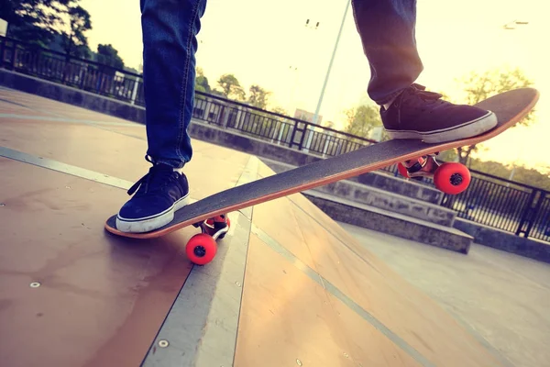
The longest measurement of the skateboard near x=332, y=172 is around 31.8 in.
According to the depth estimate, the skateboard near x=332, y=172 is 24.7 in from the camera.
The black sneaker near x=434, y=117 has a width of 3.7 in.
